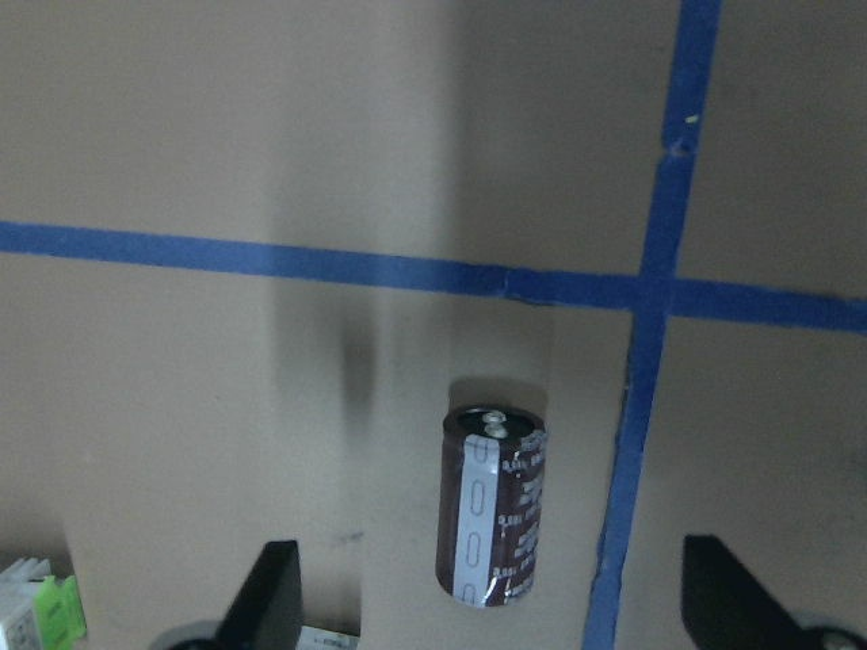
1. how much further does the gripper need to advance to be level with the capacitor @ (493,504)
0.9 centimetres.
